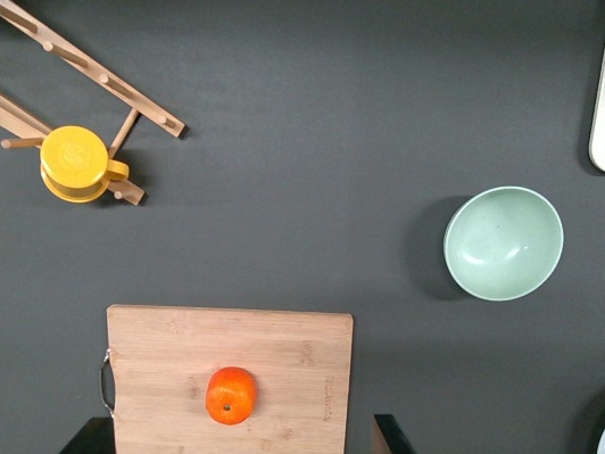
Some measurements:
(1) Tell the distance of the fingers tips to the orange at (232, 389). Give it in cm.
Solution: 39.9
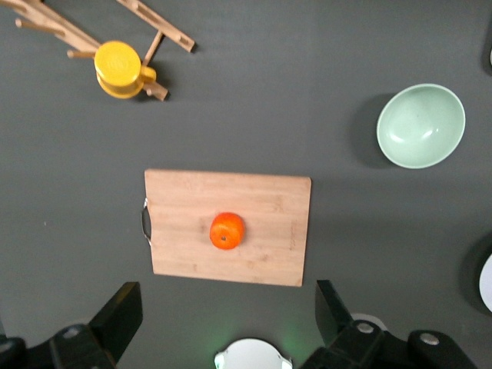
(2) Tell the distance of the fingers tips to the orange at (227, 226). Give it in cm.
Solution: 39.3
